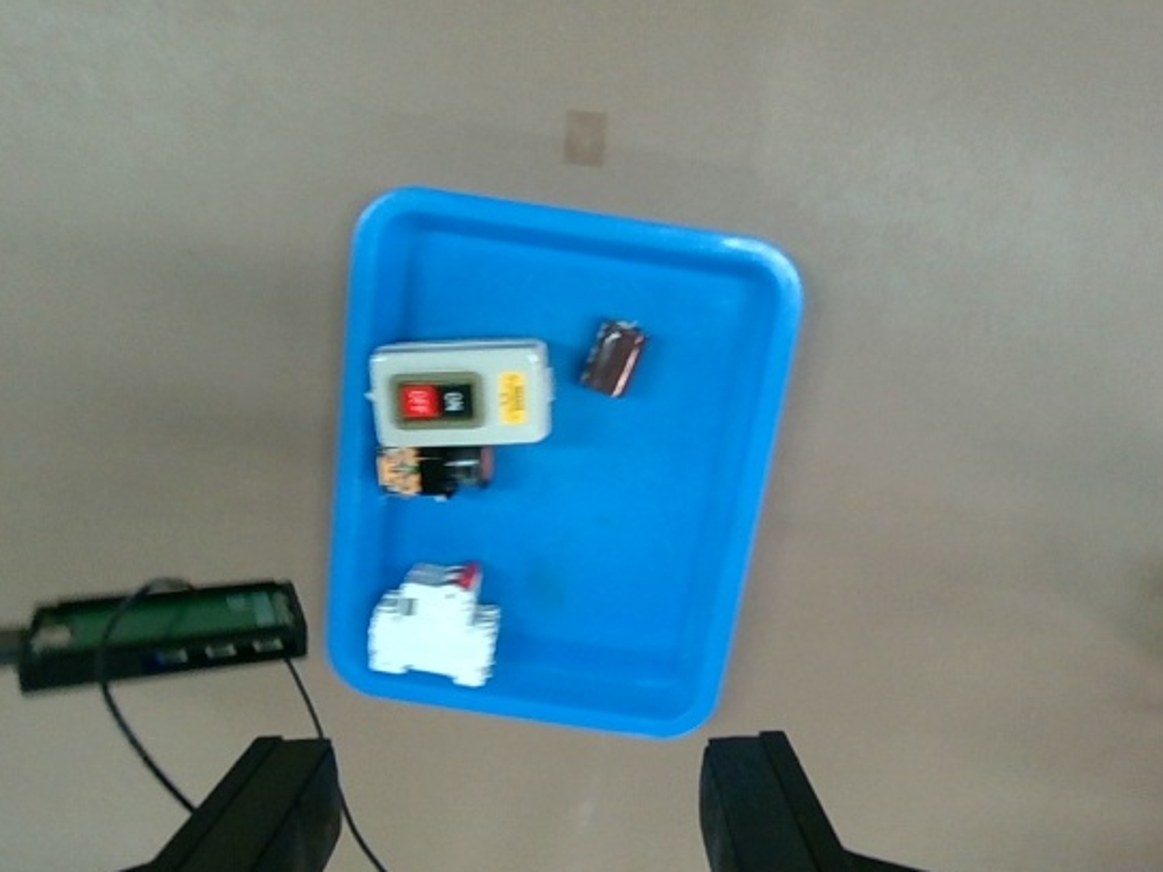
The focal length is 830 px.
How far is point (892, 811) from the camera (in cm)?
60.6
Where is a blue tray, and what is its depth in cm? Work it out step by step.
Location: (612, 531)
Edges: (510, 714), (586, 213)
Apparent span = √((586 − 510)² + (714 − 213)²) = 507 px
Real span ≈ 32.8 cm
Depth = focal length × real span ÷ apparent span = 830 × 32.8 ÷ 507 = 53.7 cm
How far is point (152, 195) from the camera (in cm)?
50.2
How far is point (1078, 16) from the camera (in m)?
0.454
